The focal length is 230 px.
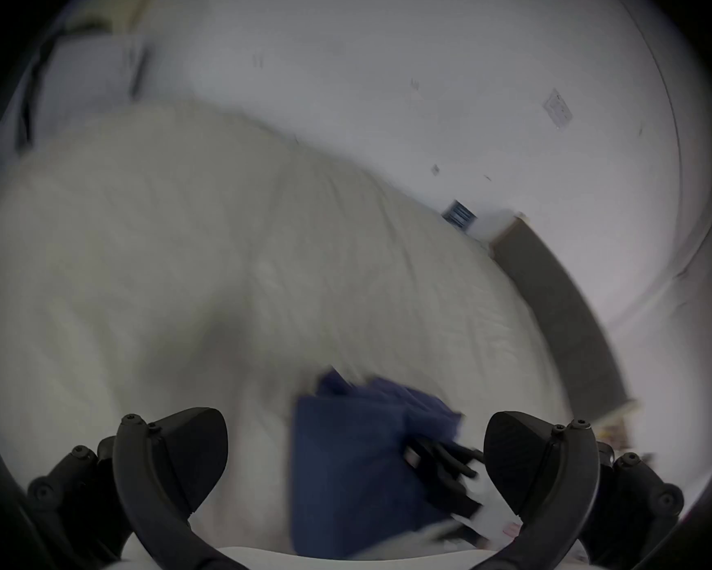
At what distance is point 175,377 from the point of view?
149 millimetres

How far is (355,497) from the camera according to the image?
6.18 inches

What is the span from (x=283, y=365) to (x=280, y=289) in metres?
0.095

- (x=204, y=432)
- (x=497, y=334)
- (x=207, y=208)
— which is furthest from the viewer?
(x=497, y=334)

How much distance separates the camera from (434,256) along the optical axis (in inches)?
24.55

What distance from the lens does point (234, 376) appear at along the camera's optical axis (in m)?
0.183

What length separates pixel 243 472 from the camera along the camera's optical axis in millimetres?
133

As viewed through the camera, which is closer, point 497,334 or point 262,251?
point 262,251

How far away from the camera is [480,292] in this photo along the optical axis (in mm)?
670

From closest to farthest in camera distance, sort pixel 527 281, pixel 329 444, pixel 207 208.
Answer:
pixel 329 444, pixel 207 208, pixel 527 281

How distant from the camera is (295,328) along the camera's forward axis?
9.93 inches

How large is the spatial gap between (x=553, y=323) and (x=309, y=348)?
103.6 cm

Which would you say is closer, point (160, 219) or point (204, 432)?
point (204, 432)

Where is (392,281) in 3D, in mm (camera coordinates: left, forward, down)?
(-66, 421, -6)

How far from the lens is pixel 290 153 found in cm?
59.1

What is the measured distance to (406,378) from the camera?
0.298 m

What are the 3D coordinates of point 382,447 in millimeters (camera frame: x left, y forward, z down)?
(-28, 202, 169)

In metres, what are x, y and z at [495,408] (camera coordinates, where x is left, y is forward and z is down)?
(-0.289, 0.377, 0.252)

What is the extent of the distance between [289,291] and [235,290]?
0.217 feet

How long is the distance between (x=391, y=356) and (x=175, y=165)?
0.488 meters

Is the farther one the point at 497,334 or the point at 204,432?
the point at 497,334

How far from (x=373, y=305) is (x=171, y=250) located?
0.288m

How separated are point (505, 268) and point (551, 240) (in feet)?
2.408
